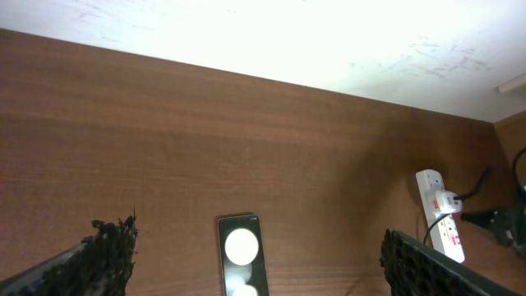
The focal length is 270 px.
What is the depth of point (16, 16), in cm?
41.2
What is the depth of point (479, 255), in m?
0.633
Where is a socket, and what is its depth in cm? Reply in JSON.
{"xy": [445, 233], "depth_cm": 58.3}
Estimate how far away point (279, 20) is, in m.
0.442
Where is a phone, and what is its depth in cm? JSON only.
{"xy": [245, 283], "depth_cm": 41.8}
